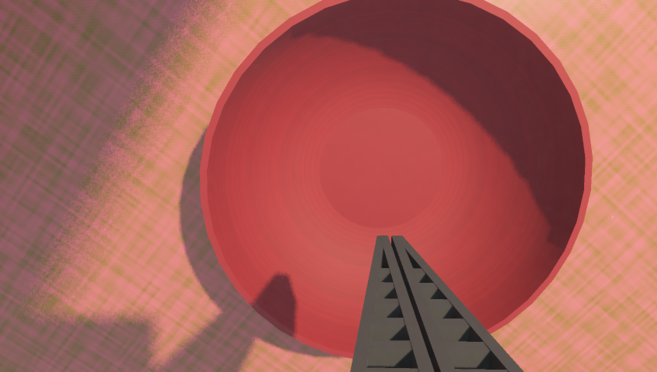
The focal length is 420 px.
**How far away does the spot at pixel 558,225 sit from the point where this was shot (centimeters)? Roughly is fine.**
19 cm from the camera.

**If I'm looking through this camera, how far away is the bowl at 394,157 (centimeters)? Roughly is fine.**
The camera is 22 cm from the bowl at 394,157.

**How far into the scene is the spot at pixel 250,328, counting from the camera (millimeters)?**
It's 256 mm away.

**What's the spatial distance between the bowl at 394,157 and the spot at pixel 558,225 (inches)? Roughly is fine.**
Approximately 3 in.

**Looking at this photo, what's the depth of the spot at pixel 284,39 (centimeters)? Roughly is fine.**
17 cm or so.

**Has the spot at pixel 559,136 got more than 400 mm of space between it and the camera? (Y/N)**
N

